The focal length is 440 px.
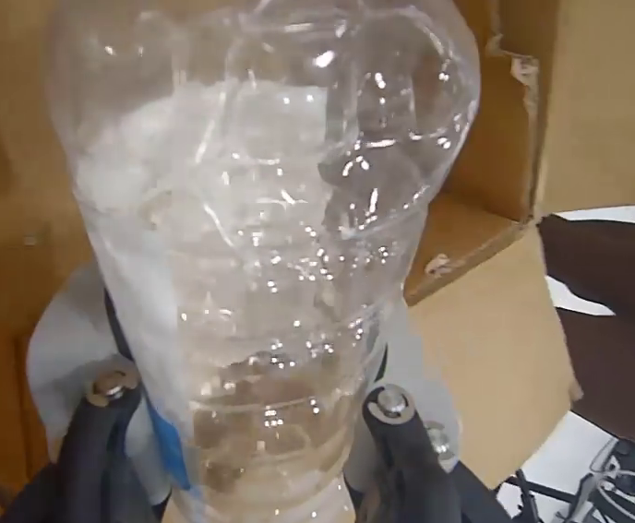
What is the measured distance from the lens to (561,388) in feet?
0.900

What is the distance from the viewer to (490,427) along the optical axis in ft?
0.788

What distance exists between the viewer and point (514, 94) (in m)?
0.246

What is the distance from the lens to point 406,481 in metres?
0.076

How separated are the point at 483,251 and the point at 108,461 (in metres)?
0.233

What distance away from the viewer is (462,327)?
24.1cm

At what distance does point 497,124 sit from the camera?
0.856ft

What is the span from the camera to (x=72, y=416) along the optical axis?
0.256ft

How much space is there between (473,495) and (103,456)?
0.222 ft

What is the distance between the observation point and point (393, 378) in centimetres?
10.1

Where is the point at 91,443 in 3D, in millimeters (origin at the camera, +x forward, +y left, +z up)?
(72, 40, -32)

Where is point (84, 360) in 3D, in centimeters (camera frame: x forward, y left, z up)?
(9.1, 5.2, -2.2)

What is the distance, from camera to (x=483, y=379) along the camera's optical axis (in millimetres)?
243

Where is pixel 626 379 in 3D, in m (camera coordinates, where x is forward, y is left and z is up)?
(0.756, -0.505, -0.194)
